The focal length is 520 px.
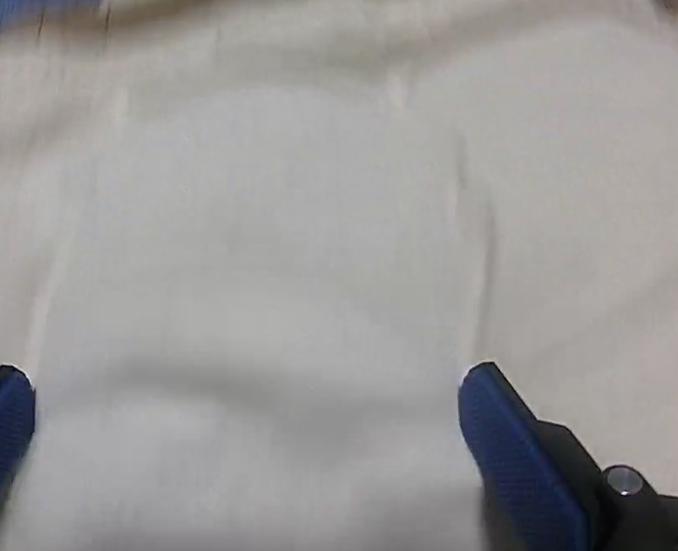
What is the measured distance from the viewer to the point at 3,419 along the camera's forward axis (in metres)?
0.09

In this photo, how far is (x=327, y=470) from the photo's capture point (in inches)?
4.02

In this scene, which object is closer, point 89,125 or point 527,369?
point 527,369

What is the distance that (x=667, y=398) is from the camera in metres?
0.12

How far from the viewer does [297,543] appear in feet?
0.31

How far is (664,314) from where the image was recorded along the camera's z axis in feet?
0.42

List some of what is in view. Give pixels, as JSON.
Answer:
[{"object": "cream garment", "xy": [339, 200]}]

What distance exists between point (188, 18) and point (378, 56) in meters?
0.07

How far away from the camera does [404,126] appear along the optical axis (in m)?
0.15

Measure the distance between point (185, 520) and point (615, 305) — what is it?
11.9 centimetres

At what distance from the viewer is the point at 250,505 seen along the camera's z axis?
0.10 meters

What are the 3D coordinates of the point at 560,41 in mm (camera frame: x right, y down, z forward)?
(91, -88, 178)

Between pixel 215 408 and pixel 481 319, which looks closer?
pixel 215 408

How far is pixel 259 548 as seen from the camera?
0.09 meters

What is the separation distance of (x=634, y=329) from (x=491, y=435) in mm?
60

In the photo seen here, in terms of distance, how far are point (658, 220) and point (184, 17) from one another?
17.9 centimetres

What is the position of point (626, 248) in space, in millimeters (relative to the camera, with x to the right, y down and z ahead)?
(87, -6, 138)

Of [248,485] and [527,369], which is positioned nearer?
[248,485]
